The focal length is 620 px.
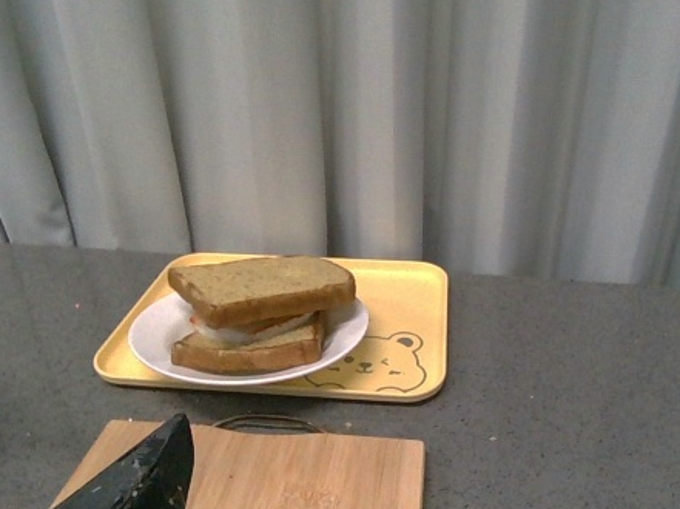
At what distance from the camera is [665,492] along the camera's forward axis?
406mm

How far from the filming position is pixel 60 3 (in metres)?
0.610

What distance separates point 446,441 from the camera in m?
0.462

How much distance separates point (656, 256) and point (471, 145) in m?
0.248

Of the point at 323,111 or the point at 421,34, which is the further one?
the point at 323,111

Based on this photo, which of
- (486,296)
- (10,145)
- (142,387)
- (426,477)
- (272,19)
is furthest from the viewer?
(10,145)

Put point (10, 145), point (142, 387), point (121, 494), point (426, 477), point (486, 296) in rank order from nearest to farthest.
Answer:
point (121, 494) < point (426, 477) < point (142, 387) < point (486, 296) < point (10, 145)

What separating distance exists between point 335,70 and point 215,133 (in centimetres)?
14.6

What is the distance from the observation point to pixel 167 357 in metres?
0.523

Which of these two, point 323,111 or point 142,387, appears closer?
point 142,387

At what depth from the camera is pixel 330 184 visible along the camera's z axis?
0.712 metres

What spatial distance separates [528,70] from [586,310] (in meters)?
0.250

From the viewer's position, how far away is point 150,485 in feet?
0.271

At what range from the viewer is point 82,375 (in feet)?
1.849

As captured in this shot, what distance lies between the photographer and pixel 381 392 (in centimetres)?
51.2

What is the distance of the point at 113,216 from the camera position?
2.408 feet

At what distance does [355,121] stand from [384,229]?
0.124 metres

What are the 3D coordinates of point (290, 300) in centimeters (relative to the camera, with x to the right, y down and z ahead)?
(-4.0, 3.8, 51.5)

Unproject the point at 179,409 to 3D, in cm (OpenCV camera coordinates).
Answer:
(-13.3, 13.0, 51.5)

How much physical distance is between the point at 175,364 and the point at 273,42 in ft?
1.048

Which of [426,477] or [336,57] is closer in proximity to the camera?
[426,477]

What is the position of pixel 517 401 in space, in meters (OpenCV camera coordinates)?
(0.148, 0.123, 0.498)

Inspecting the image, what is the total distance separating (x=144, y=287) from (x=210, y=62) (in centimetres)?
25.2
